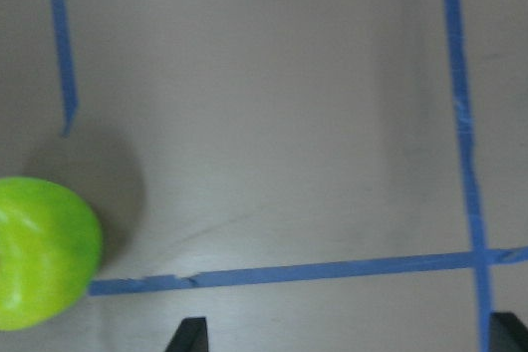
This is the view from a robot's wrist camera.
If you want to line up with the green apple, is it a left or a right move?
a) right
b) left
b)
gripper pushed 6 centimetres where it points... still short of the green apple?
a) No
b) Yes
b)
